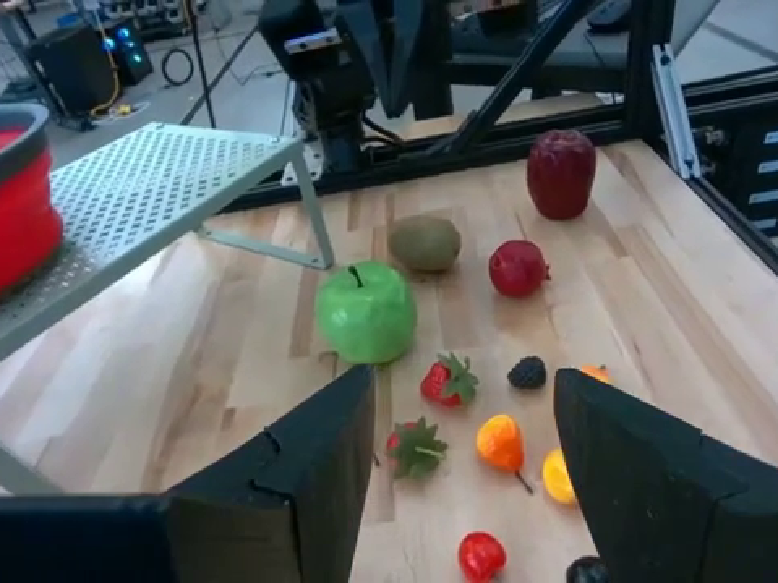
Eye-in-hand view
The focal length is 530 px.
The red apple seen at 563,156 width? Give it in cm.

6.2 cm

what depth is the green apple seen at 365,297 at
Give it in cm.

38.2 cm

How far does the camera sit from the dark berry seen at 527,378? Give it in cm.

36.4 cm

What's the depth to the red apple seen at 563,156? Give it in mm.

484 mm

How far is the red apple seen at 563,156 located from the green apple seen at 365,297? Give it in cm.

23.9 cm

